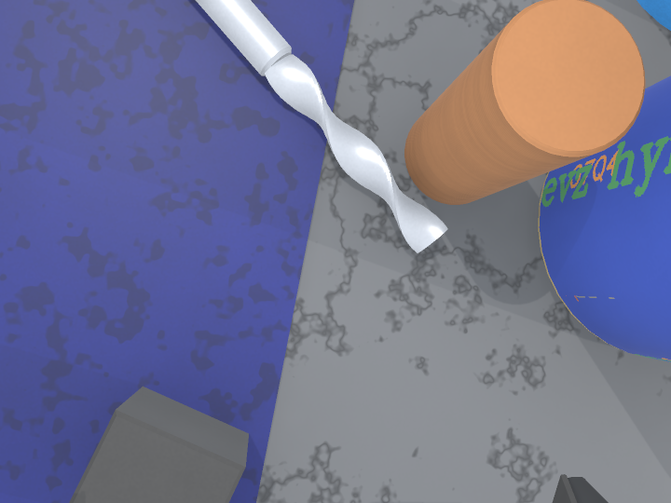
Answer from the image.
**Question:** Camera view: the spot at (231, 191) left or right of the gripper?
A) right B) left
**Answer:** B) left

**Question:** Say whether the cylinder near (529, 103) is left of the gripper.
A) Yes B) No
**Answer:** B) No

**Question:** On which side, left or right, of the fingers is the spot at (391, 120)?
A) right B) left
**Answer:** A) right

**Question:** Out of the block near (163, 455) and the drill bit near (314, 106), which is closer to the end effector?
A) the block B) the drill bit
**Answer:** A) the block

